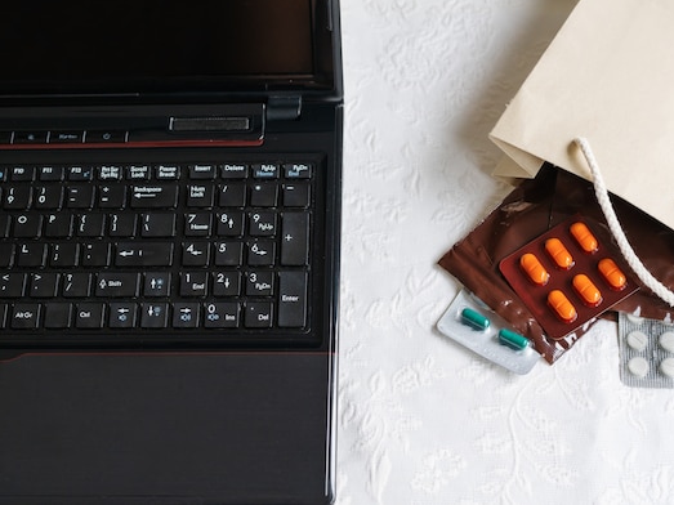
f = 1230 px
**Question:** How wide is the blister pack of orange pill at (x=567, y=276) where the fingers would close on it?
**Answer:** 0.068 m.

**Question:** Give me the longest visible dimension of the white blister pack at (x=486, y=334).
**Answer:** 0.064 m.

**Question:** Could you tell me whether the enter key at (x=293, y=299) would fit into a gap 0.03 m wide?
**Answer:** Yes.

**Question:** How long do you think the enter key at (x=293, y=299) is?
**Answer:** 0.034 m.

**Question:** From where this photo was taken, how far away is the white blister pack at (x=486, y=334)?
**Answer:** 0.771 m.

